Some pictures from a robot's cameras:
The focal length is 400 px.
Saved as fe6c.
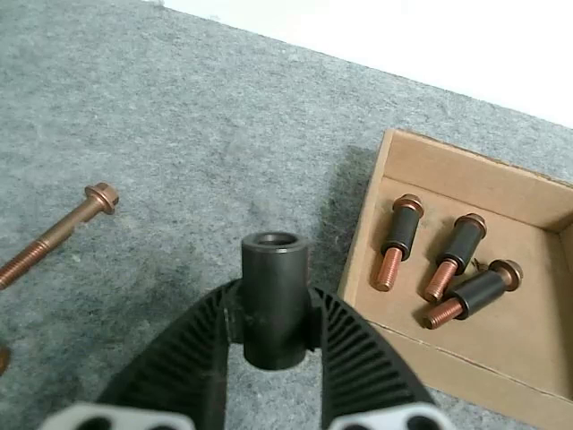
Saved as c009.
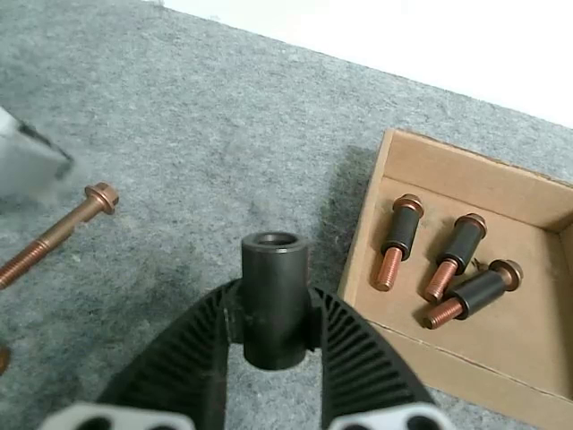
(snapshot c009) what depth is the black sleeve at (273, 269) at 4.2 in
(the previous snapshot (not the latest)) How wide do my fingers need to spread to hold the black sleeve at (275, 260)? 0.9 in
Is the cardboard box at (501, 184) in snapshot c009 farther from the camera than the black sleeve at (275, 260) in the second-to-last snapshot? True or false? true
